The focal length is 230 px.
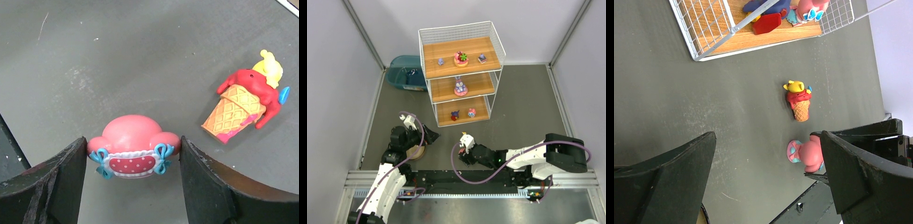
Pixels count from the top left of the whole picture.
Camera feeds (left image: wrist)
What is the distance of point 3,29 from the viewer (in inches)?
7.75

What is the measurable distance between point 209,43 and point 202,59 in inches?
0.65

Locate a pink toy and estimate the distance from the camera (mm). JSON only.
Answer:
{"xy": [131, 136], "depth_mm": 129}

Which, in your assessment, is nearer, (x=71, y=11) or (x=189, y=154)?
(x=189, y=154)

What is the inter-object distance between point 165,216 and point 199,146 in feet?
0.192

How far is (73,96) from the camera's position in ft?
0.613

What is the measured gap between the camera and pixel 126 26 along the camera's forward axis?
200 mm

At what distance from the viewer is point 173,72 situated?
192 mm

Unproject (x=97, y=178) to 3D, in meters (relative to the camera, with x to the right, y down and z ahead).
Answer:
(-0.041, 0.052, 0.175)

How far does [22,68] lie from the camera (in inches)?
7.50

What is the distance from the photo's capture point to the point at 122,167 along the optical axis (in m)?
0.126

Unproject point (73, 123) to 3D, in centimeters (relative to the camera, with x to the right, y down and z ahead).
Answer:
(-6.2, 0.9, 18.3)

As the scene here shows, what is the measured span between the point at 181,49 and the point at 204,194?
133 millimetres

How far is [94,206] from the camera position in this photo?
17.1cm

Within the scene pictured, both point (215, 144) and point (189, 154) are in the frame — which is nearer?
point (189, 154)

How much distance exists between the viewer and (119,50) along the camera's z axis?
0.195m

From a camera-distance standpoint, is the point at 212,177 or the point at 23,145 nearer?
the point at 212,177

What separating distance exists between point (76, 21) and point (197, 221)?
183mm
